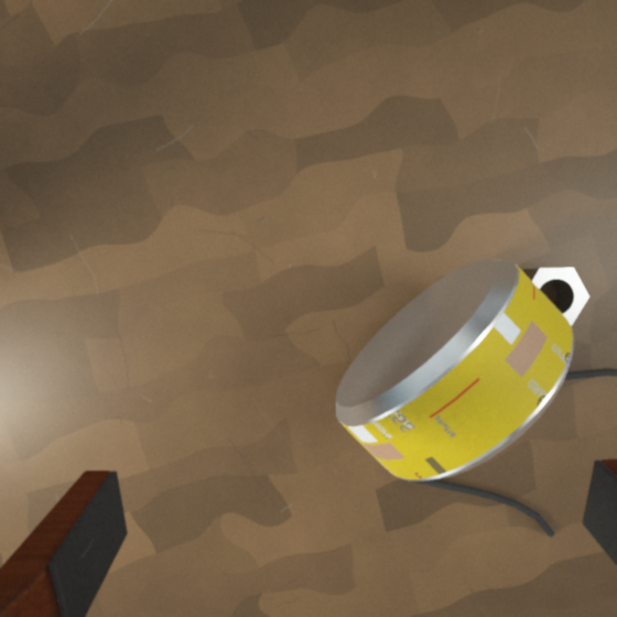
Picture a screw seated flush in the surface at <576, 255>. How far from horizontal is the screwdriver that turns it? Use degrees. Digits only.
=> 90
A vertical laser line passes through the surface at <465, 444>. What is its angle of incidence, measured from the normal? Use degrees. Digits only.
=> 19
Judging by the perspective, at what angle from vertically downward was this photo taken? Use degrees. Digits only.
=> 5
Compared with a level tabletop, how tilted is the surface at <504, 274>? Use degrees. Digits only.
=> 65
